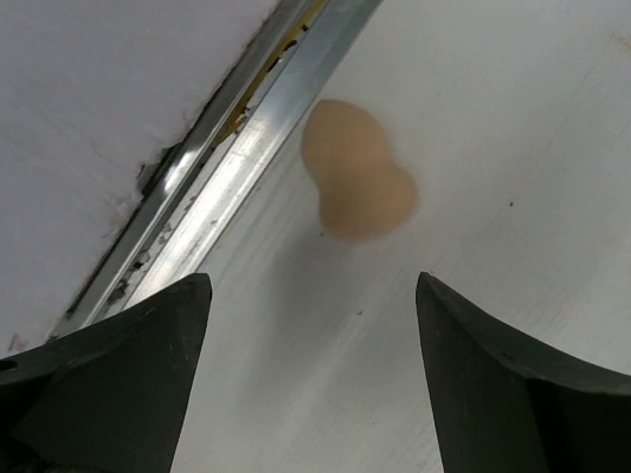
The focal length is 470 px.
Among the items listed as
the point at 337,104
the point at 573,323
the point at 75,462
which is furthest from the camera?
the point at 573,323

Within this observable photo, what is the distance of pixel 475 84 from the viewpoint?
193mm

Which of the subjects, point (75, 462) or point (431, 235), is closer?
point (75, 462)

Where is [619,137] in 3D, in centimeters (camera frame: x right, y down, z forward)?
(12.8, -4.2, 19.0)

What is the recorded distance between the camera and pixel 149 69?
0.201 metres

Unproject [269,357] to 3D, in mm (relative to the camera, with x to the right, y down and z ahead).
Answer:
(-20, 54, 207)

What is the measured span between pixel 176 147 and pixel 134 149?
0.060 feet

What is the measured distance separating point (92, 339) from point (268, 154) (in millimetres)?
127

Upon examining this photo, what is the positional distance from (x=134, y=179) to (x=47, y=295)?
0.217 feet

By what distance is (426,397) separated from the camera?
0.665ft

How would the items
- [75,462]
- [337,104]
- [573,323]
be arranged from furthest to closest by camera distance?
[573,323], [337,104], [75,462]

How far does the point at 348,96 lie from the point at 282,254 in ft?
0.243

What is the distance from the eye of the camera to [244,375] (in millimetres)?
208

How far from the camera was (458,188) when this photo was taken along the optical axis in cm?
19.6

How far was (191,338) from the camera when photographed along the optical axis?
132 millimetres

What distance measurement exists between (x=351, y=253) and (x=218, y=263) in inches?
2.31

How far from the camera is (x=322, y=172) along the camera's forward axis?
0.560ft

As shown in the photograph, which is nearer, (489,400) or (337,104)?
(489,400)

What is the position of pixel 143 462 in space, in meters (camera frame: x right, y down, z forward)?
(-0.037, 0.049, 0.100)

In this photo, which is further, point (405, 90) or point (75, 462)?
point (405, 90)

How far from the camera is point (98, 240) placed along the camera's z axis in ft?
0.680

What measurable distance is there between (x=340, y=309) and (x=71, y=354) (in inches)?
5.18

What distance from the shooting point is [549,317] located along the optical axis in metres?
0.196
